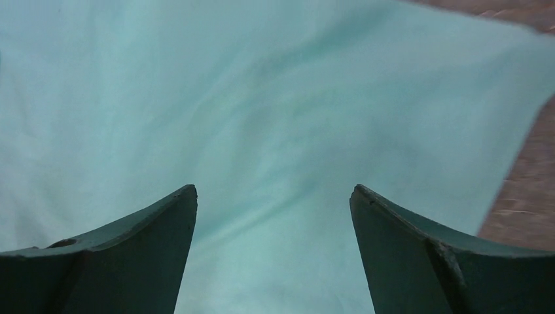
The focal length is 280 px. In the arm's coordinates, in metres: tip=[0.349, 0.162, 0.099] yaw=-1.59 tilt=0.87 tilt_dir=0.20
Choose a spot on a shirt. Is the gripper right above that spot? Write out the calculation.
Shirt: at (275, 111)
Going straight down, the gripper lands at: (301, 173)
Gap right in the image ~ -0.022 m
Gap up in the image ~ 0.053 m
Image right, in the arm's axes = (cos(yaw), sin(yaw)) = (cos(-1.59), sin(-1.59)) = (-0.019, -1.000)
Image up, in the arm's axes = (-sin(yaw), cos(yaw)) = (1.000, -0.019)
Move = gap right * image right + gap up * image up = -0.022 * (-0.019, -1.000) + 0.053 * (1.000, -0.019) = (0.053, 0.021) m
Goal = tip + move = (0.349, 0.162) + (0.053, 0.021) = (0.402, 0.183) m
Length of the move = sqrt(0.053**2 + 0.021**2) = 0.057 m
Lined up (within 0.02 m)? 0.057 >= 0.02, so no
